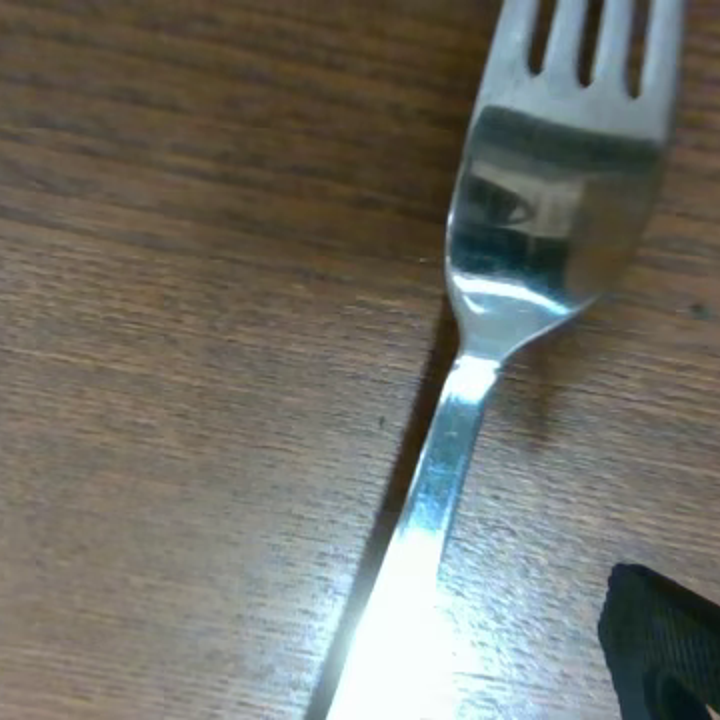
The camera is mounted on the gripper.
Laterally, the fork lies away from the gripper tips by 1.4 in to the right.
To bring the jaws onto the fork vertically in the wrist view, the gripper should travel 2.4 in up.
